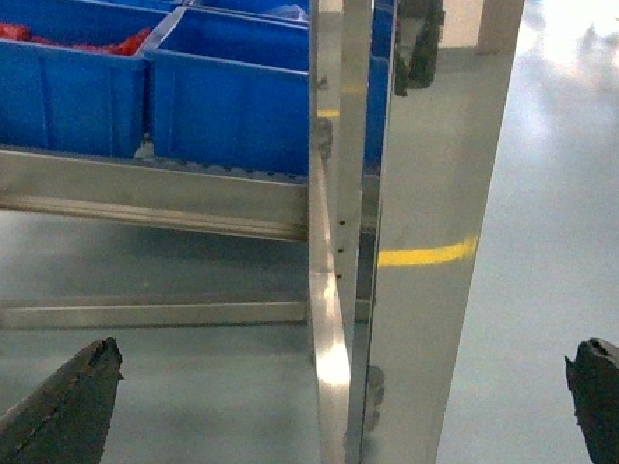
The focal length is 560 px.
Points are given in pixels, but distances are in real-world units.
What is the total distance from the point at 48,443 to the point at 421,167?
5.69 inches

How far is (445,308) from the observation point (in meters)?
0.223

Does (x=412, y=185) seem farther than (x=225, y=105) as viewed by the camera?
No

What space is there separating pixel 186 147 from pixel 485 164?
0.762 metres

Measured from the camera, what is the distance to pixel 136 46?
40.65 inches

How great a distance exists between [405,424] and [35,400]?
21.4cm

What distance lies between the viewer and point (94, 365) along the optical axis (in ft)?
0.290

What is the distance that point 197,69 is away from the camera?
2.715ft

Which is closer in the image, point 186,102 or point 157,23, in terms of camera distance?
point 186,102

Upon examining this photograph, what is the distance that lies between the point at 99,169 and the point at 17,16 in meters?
0.471

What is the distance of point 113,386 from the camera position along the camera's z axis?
3.93 inches

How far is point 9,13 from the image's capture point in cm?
106.5

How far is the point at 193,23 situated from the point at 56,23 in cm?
27.1

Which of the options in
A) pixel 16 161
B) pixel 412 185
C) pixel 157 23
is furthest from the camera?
pixel 157 23

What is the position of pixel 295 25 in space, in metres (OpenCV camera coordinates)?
(-0.029, -0.419, 1.125)

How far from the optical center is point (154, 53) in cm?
81.0

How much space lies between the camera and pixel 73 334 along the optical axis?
3.165 feet

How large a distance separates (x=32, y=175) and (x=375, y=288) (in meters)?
0.779

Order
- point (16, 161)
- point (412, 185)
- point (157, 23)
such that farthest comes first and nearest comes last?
point (157, 23), point (16, 161), point (412, 185)

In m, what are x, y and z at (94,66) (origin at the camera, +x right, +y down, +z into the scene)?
(-0.317, -0.245, 0.807)

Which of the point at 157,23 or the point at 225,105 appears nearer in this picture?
the point at 225,105

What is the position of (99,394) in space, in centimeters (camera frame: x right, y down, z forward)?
(-3.4, 2.7, 9.1)

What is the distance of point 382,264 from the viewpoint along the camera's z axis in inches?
8.23
